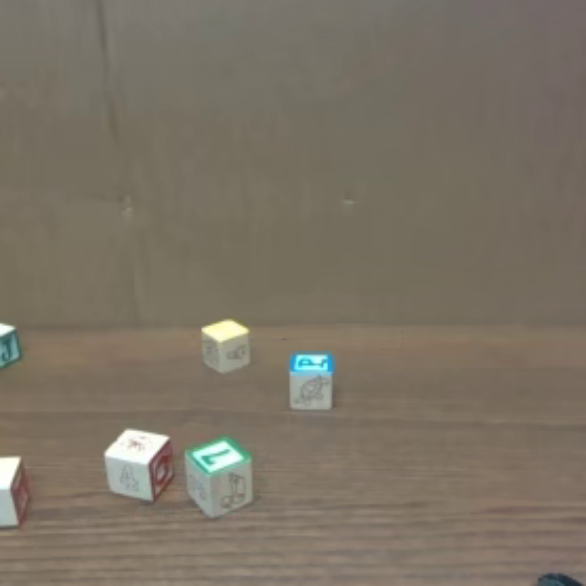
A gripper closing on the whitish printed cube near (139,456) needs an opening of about 0.04 meters.
